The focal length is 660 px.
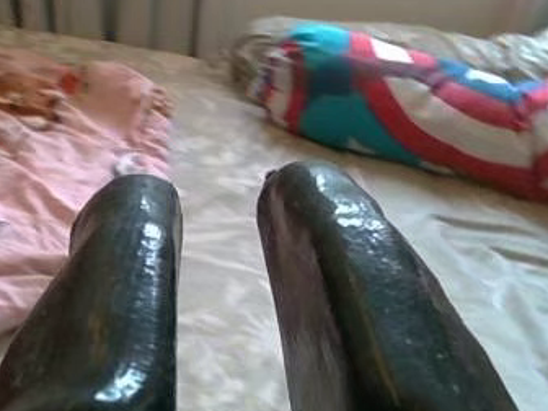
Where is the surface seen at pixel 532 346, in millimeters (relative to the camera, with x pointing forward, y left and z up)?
(759, -282, -156)

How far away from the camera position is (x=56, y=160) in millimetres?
887

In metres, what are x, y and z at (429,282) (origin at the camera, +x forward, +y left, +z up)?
(0.074, -0.017, -0.008)

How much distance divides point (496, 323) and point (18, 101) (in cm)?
78.3

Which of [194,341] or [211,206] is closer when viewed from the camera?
[194,341]

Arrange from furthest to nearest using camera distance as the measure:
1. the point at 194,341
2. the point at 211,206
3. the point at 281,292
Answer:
1. the point at 211,206
2. the point at 194,341
3. the point at 281,292

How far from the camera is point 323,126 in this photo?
114.8cm

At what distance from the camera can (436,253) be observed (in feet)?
2.96

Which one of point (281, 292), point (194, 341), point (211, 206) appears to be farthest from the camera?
point (211, 206)

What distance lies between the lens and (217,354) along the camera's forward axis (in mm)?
634

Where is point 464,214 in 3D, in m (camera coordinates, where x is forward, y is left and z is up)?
(1.017, -0.279, -0.013)

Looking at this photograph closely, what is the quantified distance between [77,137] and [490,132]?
64.8cm

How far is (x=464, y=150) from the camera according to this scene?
1090 millimetres

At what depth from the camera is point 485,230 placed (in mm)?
983

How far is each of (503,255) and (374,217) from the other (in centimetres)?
90.5

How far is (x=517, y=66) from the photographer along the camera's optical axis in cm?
133.2

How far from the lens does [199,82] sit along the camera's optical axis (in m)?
1.37

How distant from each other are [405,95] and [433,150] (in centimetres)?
10.2

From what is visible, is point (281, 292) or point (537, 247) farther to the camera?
point (537, 247)

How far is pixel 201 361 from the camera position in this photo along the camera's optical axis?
2.038 feet

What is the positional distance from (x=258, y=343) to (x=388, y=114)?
56.5 centimetres
